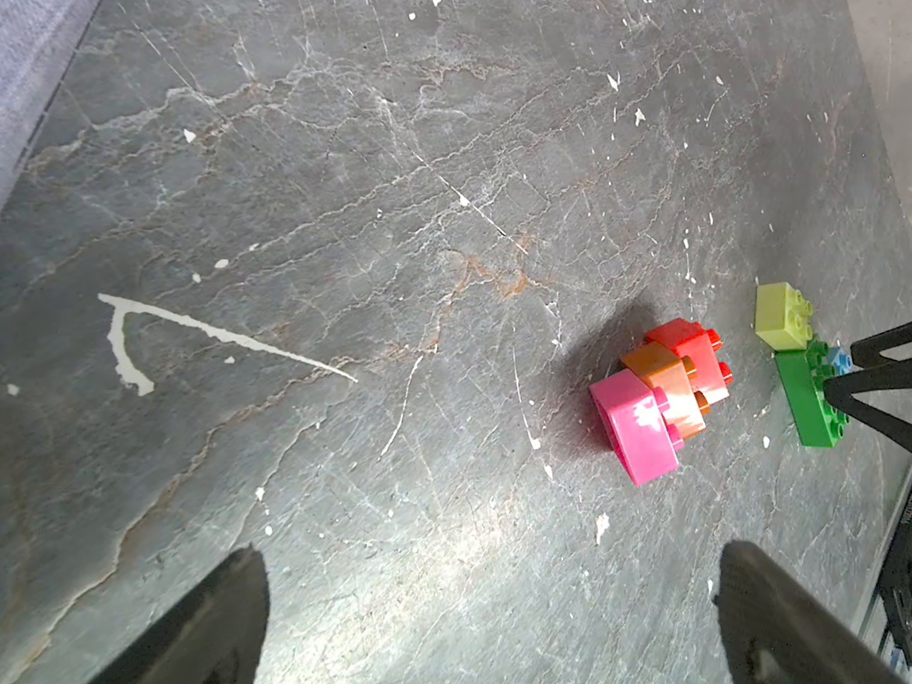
Check: the lego at pixel 804,369 lies to the left of the end effector? No.
How far forward, along the gripper's axis, is the lego at pixel 804,369 from the tips of the jaws, in cm? Round it. ~22cm.
